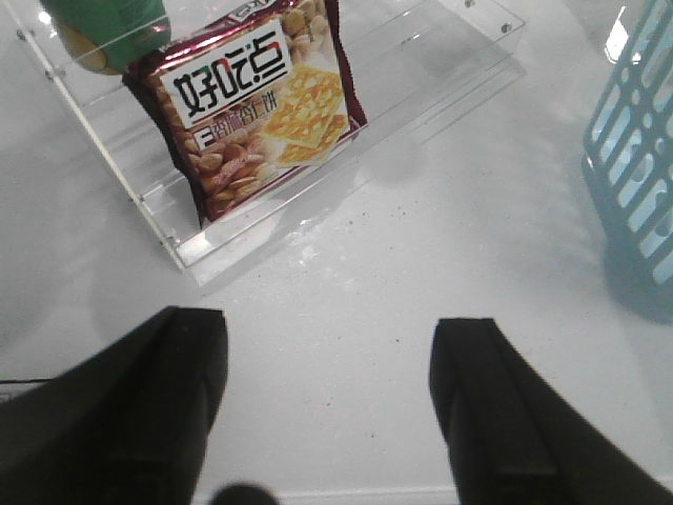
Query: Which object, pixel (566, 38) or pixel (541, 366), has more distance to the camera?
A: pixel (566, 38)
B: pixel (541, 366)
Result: A
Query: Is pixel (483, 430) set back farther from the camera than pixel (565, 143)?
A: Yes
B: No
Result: B
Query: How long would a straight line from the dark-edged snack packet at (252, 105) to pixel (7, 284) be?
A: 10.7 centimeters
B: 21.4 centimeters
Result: B
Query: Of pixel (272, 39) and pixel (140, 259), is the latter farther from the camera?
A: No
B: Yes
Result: B
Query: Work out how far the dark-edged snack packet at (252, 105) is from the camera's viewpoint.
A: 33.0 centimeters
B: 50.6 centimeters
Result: A
